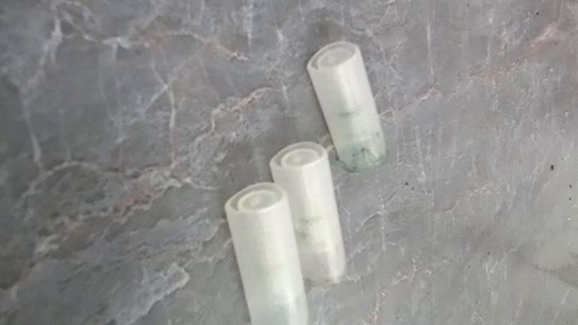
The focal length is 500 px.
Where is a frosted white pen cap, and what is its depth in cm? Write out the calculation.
Pixel: (338, 68)
Endpoints: (329, 44), (366, 169)
Apparent size = √((366 − 329)² + (169 − 44)²) = 130 px
Physical size ≈ 3.7 cm
Distance = focal length × physical size ÷ apparent size = 500 × 3.7 ÷ 130 = 14.2 cm
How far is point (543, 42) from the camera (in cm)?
34.8
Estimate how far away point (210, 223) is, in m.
0.12
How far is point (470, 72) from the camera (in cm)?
24.7
